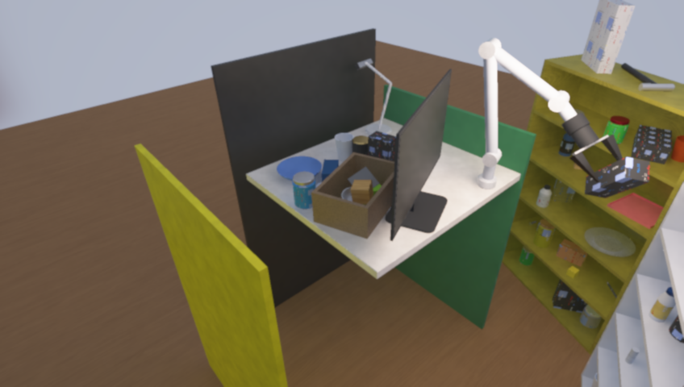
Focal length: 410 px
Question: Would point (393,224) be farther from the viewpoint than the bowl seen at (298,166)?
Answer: no

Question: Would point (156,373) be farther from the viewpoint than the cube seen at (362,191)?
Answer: yes

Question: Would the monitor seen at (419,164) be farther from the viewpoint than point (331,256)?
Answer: no

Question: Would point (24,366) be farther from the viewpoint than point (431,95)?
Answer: yes

